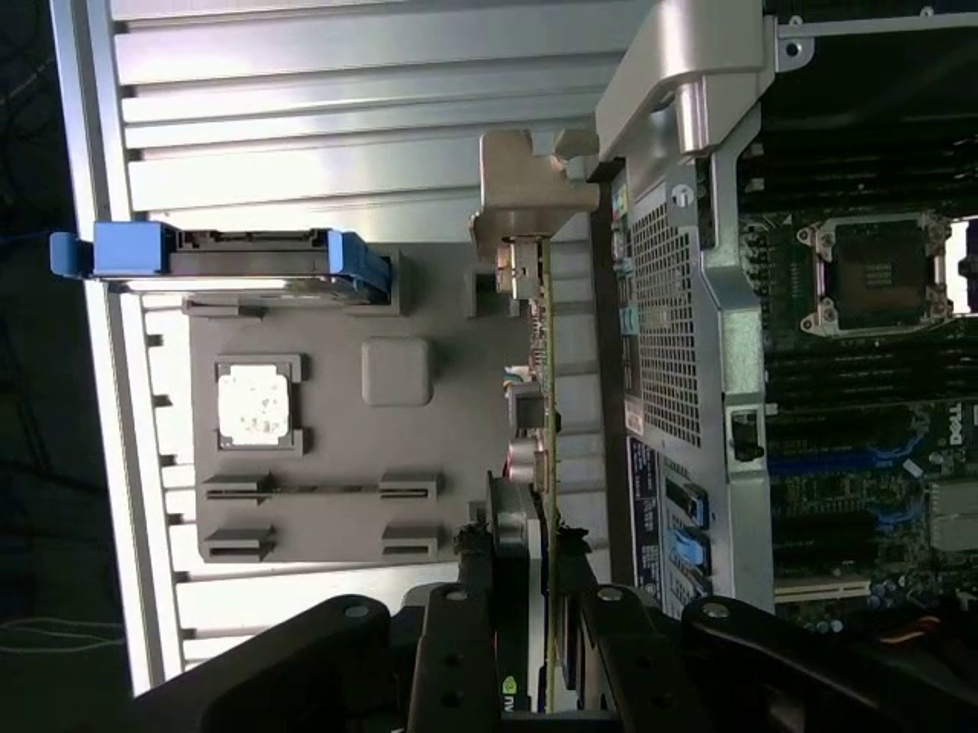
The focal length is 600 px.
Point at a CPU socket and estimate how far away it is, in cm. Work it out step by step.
Location: (877, 266)
Endpoints: (815, 278), (944, 272)
Span in pixels = sqrt((944 - 815)**2 + (278 - 272)**2) = 129 px
Physical span ~ 8.1 cm
Distance from the camera = focal length * physical span / span in pixels = 600 * 8.1 / 129 = 37.7 cm
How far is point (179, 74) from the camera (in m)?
0.382
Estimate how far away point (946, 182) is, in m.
0.371
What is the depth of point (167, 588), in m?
0.402
